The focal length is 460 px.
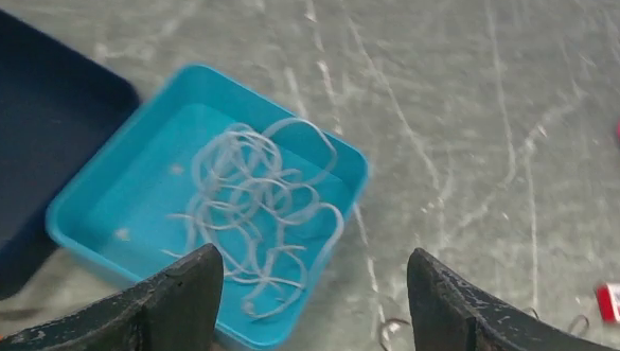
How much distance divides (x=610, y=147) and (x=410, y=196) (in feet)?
0.977

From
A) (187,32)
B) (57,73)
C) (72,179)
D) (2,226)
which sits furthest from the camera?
(187,32)

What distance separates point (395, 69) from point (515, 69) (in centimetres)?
17.2

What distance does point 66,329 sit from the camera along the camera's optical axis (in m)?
0.080

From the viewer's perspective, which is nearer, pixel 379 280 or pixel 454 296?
pixel 454 296

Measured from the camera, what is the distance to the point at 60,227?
12.95 inches

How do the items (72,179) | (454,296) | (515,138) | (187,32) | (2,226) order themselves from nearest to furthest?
(454,296) → (72,179) → (2,226) → (187,32) → (515,138)

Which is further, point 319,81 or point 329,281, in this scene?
point 319,81

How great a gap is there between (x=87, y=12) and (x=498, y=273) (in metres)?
0.481

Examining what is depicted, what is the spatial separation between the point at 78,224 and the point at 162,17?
0.785 feet

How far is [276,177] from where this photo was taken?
1.390 feet

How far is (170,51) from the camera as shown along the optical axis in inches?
18.59

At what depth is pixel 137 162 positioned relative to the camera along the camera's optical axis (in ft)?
1.325

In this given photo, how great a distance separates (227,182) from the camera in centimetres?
41.2

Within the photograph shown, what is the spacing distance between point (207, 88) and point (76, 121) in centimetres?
11.6

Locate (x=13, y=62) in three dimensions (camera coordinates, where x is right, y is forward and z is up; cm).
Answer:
(-26.2, 42.0, 10.0)

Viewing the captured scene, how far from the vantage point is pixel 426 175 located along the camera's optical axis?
469mm

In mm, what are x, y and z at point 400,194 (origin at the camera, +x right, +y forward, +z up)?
(90, 451, -19)

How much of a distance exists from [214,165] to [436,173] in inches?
8.82

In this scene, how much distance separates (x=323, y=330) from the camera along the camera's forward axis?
37.1cm

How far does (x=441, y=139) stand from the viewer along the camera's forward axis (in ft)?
1.628

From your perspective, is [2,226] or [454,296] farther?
[2,226]

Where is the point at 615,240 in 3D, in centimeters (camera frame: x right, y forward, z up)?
(33.8, 48.4, -7.1)
